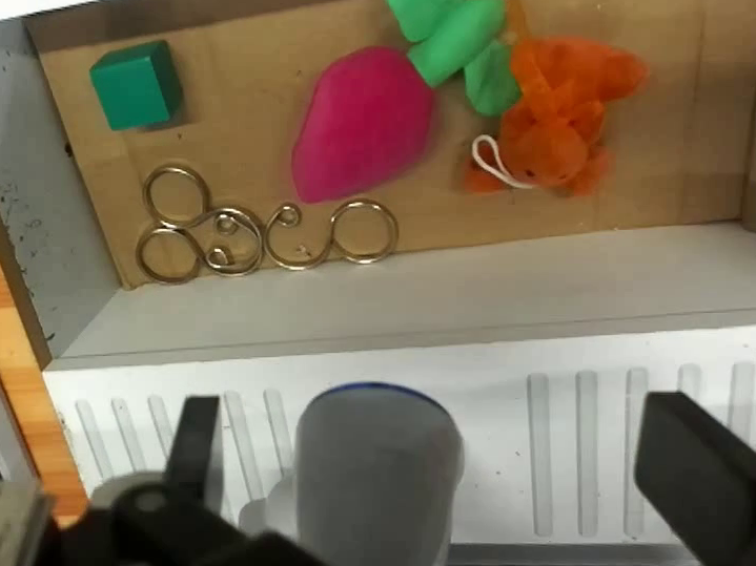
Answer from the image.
[INFO] the pink toy at x=365, y=124 observed depth (millimeters): 336
[INFO] the green block measured width (millimeters): 40
[INFO] lens-to-orange toy at x=559, y=107 distance (millimeters): 320
